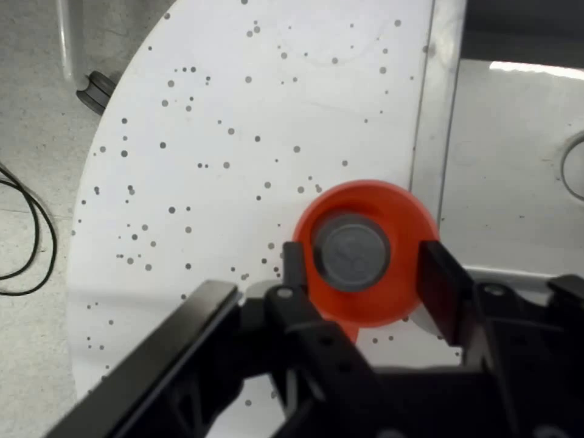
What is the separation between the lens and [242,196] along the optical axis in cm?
21.8

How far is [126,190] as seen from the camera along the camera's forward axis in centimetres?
22.0

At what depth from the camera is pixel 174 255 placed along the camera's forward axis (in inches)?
8.71

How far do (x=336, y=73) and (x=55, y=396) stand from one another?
88.8 cm

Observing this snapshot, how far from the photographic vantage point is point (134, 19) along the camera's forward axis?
2.564 feet

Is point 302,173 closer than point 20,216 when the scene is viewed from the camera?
Yes

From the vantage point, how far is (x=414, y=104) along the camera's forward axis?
0.211 metres

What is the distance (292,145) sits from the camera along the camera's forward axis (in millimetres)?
215

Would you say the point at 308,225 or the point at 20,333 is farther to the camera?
the point at 20,333

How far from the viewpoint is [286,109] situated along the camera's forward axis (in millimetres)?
214

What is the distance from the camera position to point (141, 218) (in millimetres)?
221

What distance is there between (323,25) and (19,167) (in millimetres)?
790

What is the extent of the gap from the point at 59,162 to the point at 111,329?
68.7 centimetres

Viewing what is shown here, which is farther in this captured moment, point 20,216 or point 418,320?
point 20,216

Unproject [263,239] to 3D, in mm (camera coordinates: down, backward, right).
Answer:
(10, -219, -14)

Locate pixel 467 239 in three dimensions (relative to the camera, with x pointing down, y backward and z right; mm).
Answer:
(13, -279, 109)

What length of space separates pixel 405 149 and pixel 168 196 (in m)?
0.117

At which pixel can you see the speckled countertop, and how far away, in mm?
(194, 183), 218 mm
